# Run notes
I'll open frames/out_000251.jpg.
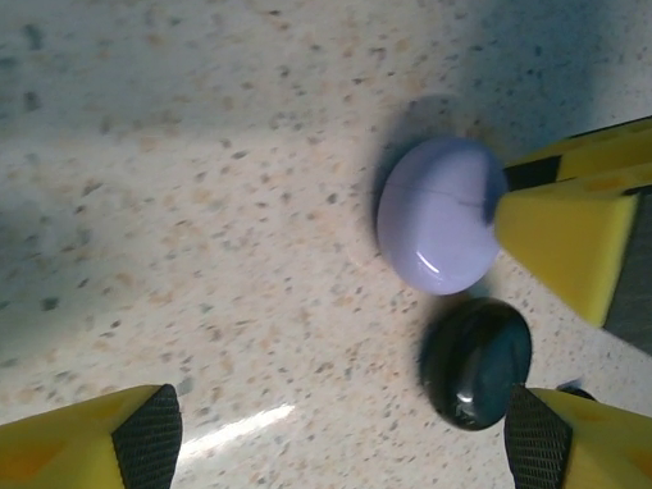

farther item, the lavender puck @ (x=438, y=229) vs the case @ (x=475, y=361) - the case
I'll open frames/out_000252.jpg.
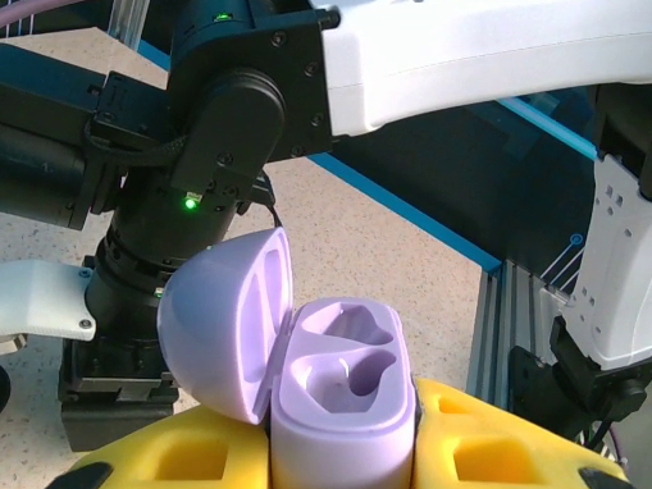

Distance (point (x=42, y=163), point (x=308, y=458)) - 19.4 centimeters
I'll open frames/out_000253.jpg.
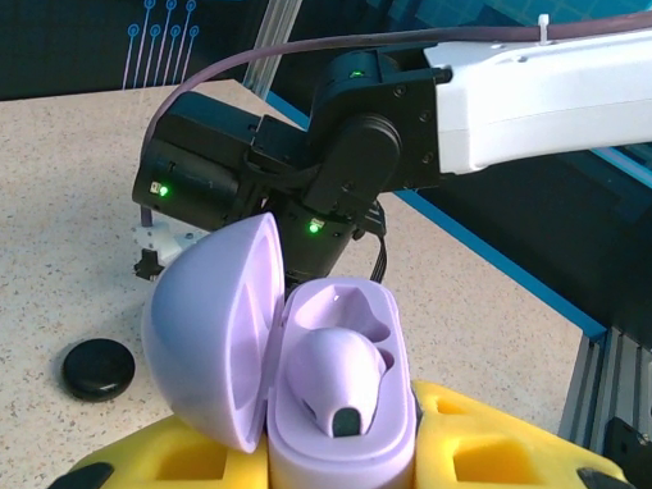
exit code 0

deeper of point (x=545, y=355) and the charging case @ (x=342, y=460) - point (x=545, y=355)
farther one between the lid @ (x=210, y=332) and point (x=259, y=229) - point (x=259, y=229)
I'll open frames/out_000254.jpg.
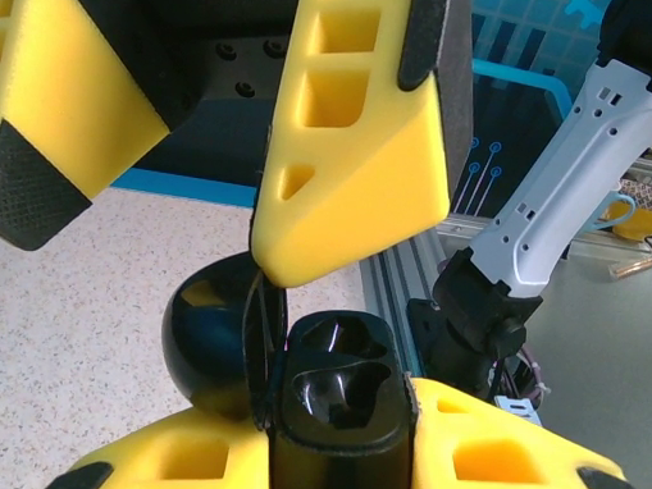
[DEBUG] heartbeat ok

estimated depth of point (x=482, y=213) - 79.9 centimeters
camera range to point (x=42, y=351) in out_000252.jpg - 36.0 centimeters
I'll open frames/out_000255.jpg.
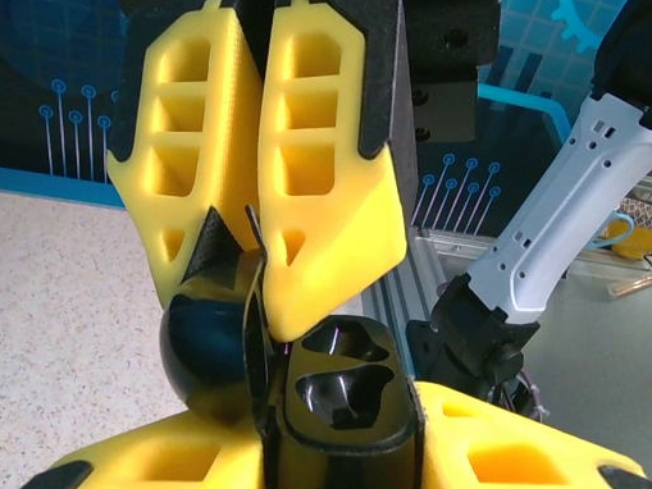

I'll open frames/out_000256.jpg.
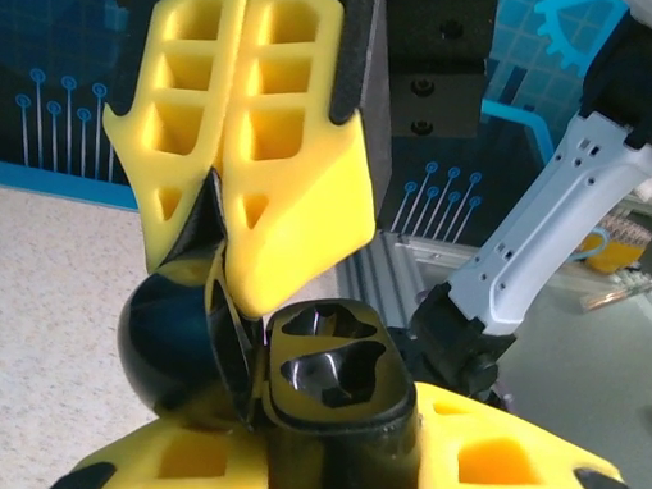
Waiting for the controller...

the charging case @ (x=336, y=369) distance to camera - 7.6 centimeters
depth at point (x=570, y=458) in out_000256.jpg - 6.3 centimeters
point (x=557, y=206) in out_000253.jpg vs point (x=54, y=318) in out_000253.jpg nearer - point (x=54, y=318) in out_000253.jpg
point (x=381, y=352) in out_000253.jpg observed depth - 7.9 centimeters
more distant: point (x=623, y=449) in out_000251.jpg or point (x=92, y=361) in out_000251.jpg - point (x=92, y=361) in out_000251.jpg
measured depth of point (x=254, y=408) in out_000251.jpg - 14.1 centimeters
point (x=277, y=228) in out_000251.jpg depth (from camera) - 13.3 centimeters
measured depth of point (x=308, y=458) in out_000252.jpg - 6.4 centimeters
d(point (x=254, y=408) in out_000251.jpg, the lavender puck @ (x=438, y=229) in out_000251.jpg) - 7.2 centimeters
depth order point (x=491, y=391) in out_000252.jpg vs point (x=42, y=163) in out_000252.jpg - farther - point (x=491, y=391) in out_000252.jpg
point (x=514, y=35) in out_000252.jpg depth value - 20.9 centimeters
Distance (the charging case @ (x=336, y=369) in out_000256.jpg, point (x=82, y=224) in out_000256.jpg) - 62.5 centimeters
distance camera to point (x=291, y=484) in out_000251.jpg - 15.6 centimeters
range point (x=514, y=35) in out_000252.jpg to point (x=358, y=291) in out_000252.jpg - 38.8 centimeters
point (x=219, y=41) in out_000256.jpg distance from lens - 9.5 centimeters
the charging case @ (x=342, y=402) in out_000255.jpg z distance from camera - 8.4 centimeters
